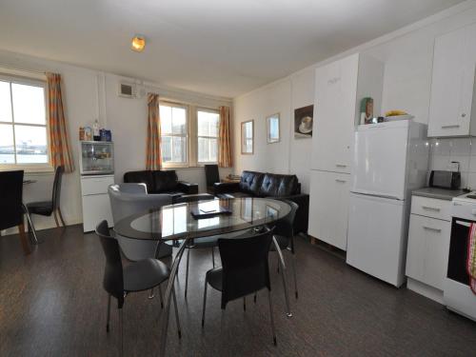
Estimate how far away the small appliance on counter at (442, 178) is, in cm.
222.9
